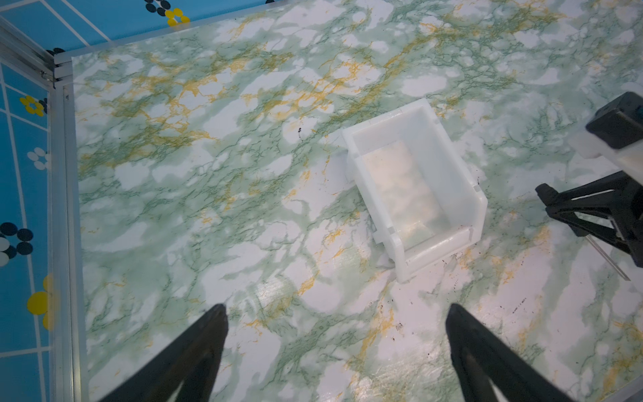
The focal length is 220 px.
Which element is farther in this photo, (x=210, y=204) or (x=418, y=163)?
(x=418, y=163)

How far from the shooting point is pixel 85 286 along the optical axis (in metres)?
0.288

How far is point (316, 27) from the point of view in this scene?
42.1 centimetres

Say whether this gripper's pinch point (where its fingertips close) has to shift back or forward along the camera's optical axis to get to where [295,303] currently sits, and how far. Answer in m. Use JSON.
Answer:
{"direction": "forward", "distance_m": 0.196}

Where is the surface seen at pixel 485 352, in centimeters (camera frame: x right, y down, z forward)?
(4.7, 4.8, 7.0)

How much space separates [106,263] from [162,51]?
32.9 cm

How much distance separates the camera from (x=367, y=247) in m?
0.312

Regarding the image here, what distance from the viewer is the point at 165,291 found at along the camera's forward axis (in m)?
0.290

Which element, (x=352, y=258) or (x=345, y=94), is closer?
(x=352, y=258)

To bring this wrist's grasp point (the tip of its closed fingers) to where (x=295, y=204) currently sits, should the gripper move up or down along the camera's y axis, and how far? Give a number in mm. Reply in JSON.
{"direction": "up", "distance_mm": 28}

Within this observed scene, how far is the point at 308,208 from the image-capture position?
0.325 meters

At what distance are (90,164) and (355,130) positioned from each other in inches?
15.44

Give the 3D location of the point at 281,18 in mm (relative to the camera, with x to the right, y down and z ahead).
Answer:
(-99, -297, 423)

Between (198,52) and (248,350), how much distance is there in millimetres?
445

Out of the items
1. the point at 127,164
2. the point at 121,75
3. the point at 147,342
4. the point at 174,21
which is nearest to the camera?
the point at 147,342

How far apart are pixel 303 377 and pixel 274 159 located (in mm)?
268

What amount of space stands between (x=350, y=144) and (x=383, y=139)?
8.2 centimetres

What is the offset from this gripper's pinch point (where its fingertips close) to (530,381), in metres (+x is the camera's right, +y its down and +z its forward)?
(0.051, -0.004, -0.036)

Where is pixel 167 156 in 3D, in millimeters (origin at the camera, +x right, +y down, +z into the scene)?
(-252, -45, 339)

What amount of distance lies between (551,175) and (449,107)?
7.27 inches

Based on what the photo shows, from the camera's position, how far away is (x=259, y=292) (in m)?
0.293

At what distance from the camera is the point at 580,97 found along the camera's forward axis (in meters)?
0.398

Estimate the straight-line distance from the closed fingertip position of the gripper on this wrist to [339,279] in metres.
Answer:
0.215

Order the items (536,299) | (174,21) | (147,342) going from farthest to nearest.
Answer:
1. (174,21)
2. (536,299)
3. (147,342)

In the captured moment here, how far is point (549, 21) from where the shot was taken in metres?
0.450

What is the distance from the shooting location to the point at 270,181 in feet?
1.098

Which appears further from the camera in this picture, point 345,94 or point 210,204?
point 345,94
